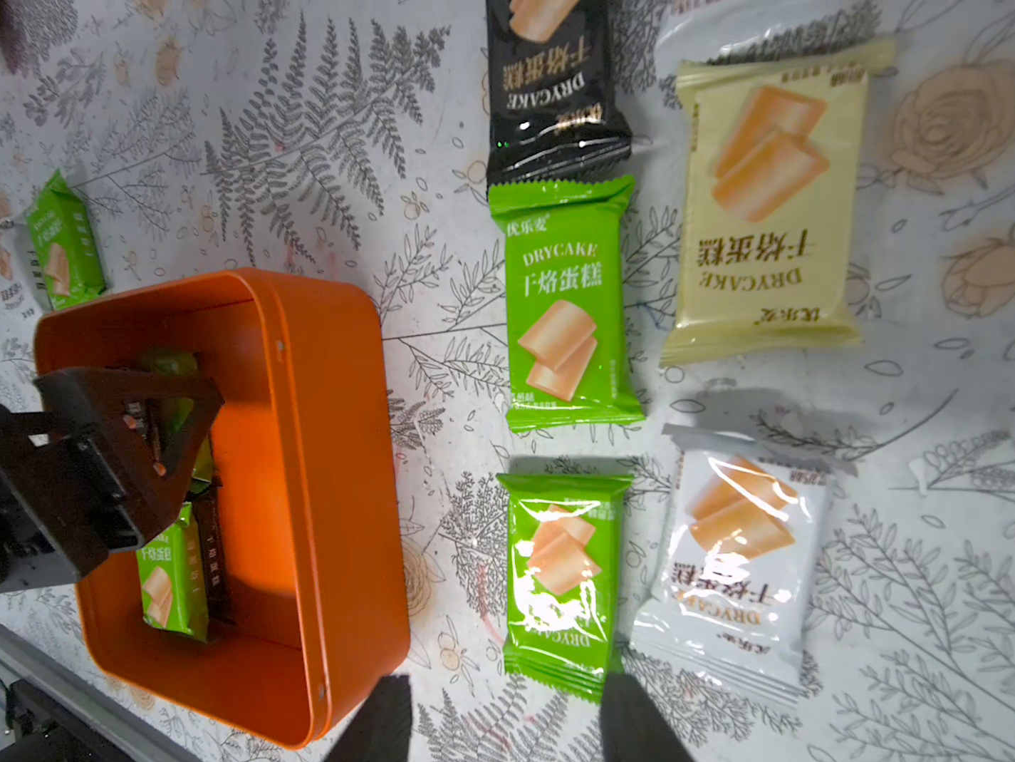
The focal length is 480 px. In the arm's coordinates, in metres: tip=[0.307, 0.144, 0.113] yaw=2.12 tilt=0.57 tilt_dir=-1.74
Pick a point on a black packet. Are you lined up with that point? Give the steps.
Black packet: pixel (557, 126)
Where the gripper would land: (610, 559)
Error right in the image ≈ -0.020 m
Error up in the image ≈ 0.136 m
Image right, in the arm's axes = (cos(yaw), sin(yaw)) = (cos(2.12), sin(2.12)) = (-0.522, 0.853)
Image up, in the arm's axes = (-sin(yaw), cos(yaw)) = (-0.853, -0.522)
Move = error right × image right + error up × image up = -0.020 × (-0.522, 0.853) + 0.136 × (-0.853, -0.522) = (-0.106, -0.088) m
Target = tip + move = (0.307, 0.144) + (-0.106, -0.088) = (0.201, 0.056) m
Length of the move = √((-0.106)² + (-0.088)²) = 0.138 m
Lined up (within 0.02 m)? 0.138 ≥ 0.02, so no
